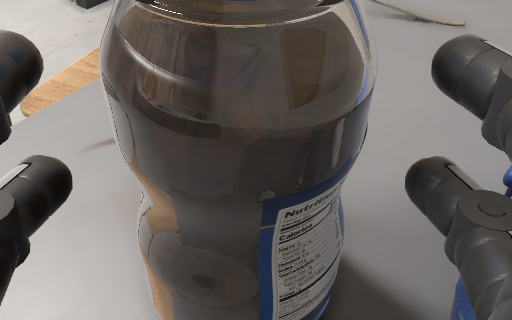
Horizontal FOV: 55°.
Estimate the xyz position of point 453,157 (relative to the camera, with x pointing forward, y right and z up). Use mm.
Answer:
(278, 112, 1)

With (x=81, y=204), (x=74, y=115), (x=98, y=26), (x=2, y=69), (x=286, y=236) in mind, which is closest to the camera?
(x=2, y=69)

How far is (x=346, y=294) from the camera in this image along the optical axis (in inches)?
8.28

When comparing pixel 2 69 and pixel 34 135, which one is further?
pixel 34 135

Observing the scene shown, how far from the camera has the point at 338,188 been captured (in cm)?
14.9

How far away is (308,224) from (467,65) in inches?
2.54

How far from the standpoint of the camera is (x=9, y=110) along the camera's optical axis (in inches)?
4.36

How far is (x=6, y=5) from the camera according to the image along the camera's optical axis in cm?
207.0

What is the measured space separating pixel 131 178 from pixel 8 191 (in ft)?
0.442

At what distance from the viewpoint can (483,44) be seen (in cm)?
11.6

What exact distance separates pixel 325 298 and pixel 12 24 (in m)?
2.102

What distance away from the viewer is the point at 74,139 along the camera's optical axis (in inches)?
11.20

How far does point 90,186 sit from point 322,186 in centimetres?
16.1

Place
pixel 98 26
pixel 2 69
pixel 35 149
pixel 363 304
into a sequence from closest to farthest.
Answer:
1. pixel 2 69
2. pixel 363 304
3. pixel 35 149
4. pixel 98 26

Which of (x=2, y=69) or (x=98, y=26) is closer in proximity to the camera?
(x=2, y=69)

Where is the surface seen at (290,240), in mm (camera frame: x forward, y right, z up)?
(150, 11, -25)

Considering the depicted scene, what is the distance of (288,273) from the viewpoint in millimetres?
159

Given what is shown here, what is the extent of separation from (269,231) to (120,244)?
111mm

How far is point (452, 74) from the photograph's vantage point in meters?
0.117

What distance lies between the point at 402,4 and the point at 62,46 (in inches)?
65.13

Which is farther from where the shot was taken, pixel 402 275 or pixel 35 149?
pixel 35 149

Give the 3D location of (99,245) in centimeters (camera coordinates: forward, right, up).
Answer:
(22.8, -7.3, -4.0)

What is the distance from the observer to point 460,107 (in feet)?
1.032
